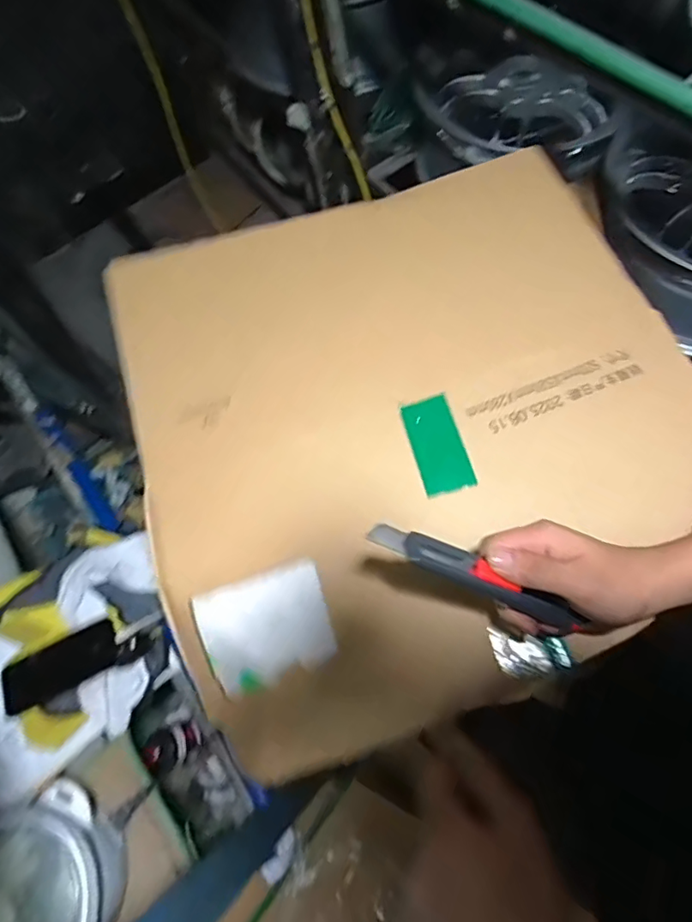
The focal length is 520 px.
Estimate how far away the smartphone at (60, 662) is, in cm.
76.5
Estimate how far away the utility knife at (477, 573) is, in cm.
36.1
